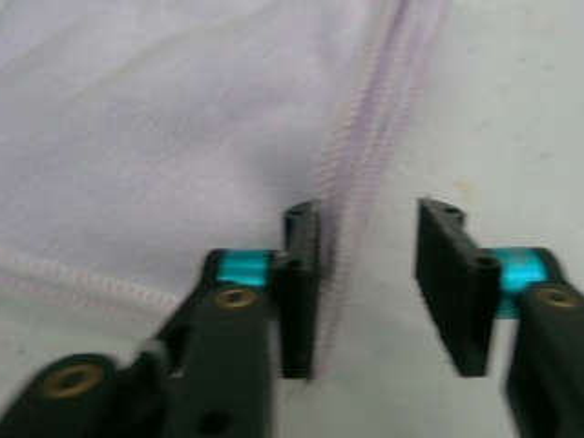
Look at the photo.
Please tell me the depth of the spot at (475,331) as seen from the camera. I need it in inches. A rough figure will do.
It's 3 inches away.

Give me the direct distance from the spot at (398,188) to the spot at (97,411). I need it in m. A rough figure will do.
0.13 metres

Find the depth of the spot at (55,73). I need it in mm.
Roughly 193 millimetres.

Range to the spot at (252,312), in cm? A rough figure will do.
About 7 centimetres from the camera.

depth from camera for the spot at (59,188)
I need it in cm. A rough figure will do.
About 16 centimetres from the camera.

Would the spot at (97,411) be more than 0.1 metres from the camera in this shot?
no

